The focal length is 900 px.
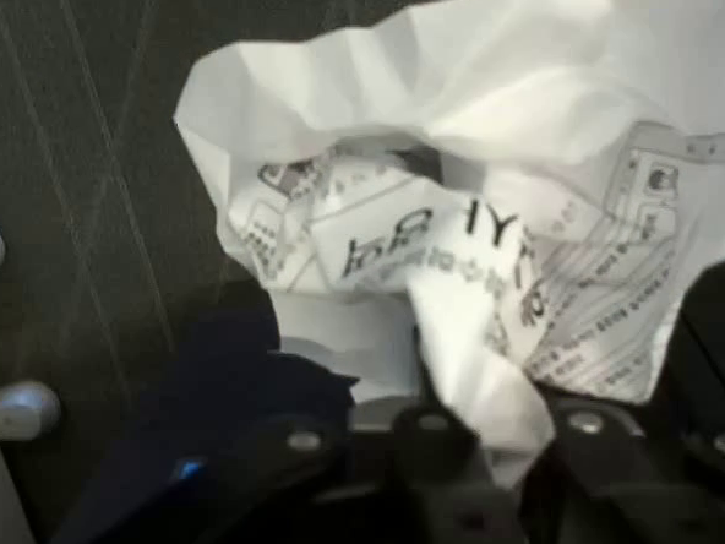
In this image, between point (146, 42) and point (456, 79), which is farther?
point (146, 42)

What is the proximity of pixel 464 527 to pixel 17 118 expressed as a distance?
3.483 feet

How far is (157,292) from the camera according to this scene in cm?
111.4

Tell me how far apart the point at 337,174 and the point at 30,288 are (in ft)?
3.49

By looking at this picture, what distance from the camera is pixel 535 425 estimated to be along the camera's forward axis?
0.14 metres

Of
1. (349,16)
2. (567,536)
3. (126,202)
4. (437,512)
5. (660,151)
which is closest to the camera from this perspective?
(437,512)

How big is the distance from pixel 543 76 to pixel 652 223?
0.03 meters

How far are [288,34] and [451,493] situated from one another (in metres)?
0.94

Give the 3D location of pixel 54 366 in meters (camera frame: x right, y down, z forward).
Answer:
(-0.405, 0.125, 1.158)

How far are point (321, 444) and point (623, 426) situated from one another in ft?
0.14

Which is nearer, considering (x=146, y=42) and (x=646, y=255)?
(x=646, y=255)

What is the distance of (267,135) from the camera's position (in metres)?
0.15

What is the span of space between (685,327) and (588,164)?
0.61 metres

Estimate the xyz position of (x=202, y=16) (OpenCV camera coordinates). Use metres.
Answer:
(-0.179, -0.286, 0.991)

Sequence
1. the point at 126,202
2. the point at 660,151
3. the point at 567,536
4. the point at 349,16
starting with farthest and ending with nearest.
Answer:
the point at 126,202 → the point at 349,16 → the point at 660,151 → the point at 567,536

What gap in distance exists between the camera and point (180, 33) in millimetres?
1000

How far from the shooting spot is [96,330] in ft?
3.73

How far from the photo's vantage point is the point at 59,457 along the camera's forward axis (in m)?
1.20

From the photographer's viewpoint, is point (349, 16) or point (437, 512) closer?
point (437, 512)

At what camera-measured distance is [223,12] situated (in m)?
0.99

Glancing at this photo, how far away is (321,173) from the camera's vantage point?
0.495ft

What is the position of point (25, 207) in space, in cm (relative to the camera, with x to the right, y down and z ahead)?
(-41.9, -8.0, 108.8)

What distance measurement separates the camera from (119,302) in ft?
3.68
